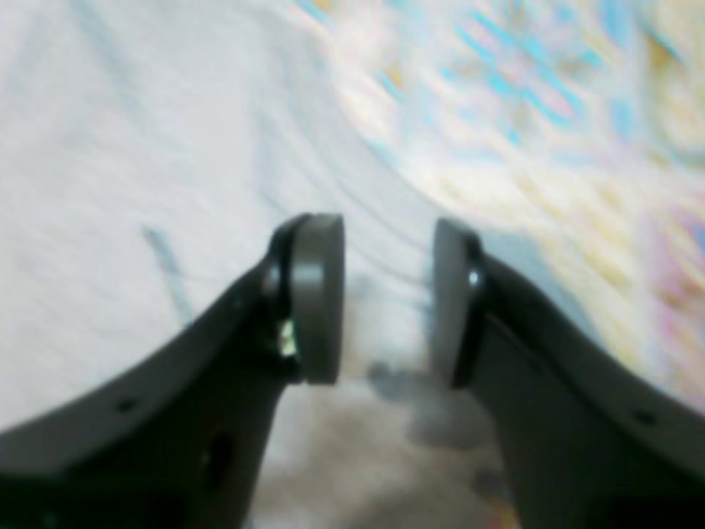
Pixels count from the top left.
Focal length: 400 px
Of the surface at (500, 274) and the surface at (252, 39), the shallower in depth is the surface at (500, 274).
From the lens, the surface at (465, 211) is about 0.18 metres away.
The depth at the surface at (387, 266) is 0.19 metres.
Depth comparison of the surface at (167, 209) and the surface at (5, 37): the farther is the surface at (5, 37).
The distance between the lens and the surface at (460, 106) is 0.19 metres.
